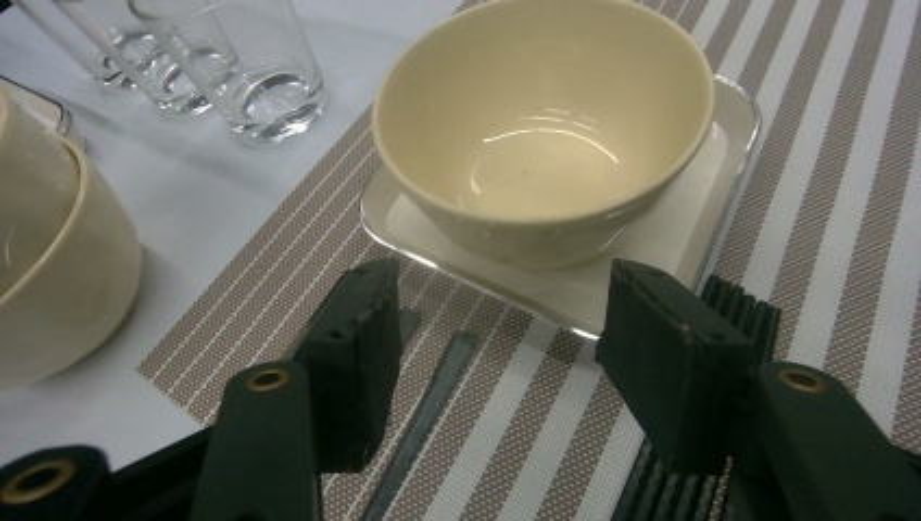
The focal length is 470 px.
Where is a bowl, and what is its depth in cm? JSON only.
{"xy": [66, 305], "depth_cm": 18.7}
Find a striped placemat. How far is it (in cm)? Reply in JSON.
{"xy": [528, 452], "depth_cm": 17.3}
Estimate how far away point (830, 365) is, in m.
0.172
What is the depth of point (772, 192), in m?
0.212
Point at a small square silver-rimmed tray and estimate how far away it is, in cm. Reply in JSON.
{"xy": [665, 239], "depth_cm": 20.8}
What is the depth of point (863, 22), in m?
0.257
